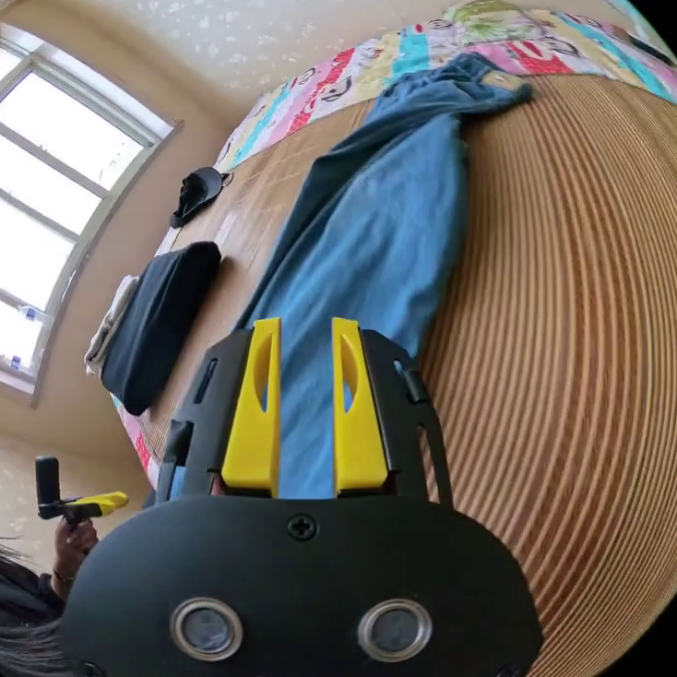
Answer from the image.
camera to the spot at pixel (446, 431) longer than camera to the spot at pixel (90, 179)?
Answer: No
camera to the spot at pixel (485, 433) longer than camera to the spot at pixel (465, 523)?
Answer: Yes
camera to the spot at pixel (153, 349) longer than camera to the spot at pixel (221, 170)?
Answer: No
